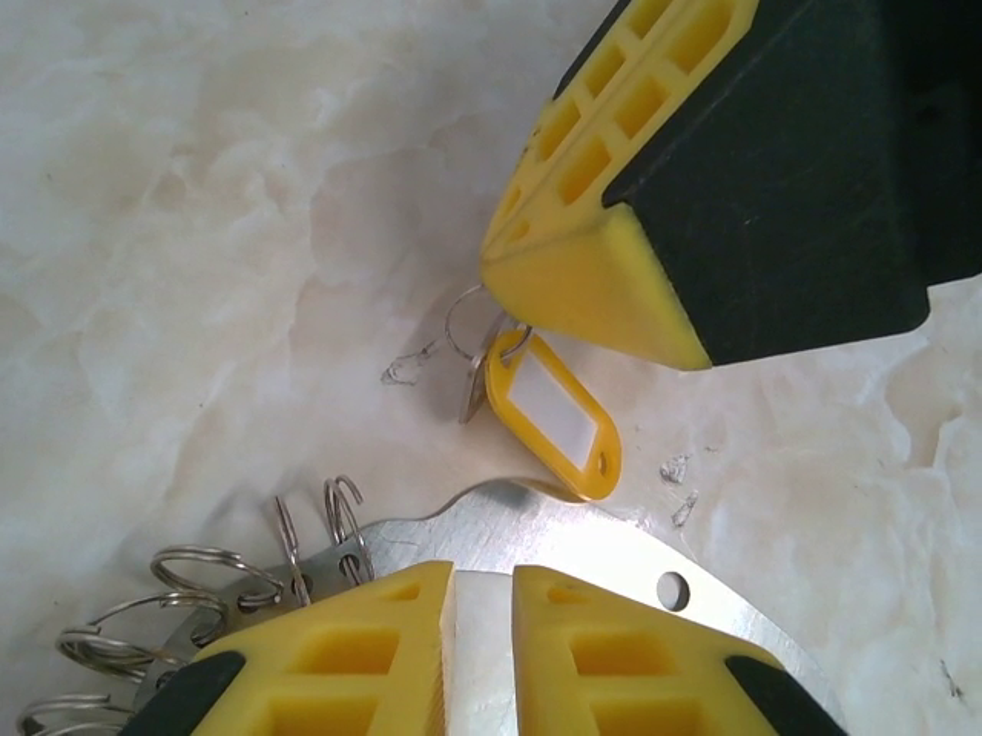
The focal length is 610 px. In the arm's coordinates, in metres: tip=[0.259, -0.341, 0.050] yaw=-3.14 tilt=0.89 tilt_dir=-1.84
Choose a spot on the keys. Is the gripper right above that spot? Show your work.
Keys: pixel (553, 422)
Where the gripper would land: (429, 600)
Gap right in the picture ≈ 0.023 m
Gap up in the picture ≈ 0.036 m
Picture right, in the arm's axes = (cos(yaw), sin(yaw)) = (cos(-3.14), sin(-3.14)) = (-1.000, -0.002)
Picture up, in the arm's axes = (-sin(yaw), cos(yaw)) = (0.002, -1.000)
Move = gap right × picture right + gap up × picture up = 0.023 × (-1.000, -0.002) + 0.036 × (0.002, -1.000) = (-0.023, -0.036) m
Goal = tip + move = (0.259, -0.341) + (-0.023, -0.036) = (0.236, -0.377) m
Distance to move = √((-0.023)² + (-0.036)²) = 0.043 m
Lined up (within 0.02 m)? 0.043 ≥ 0.02, so no
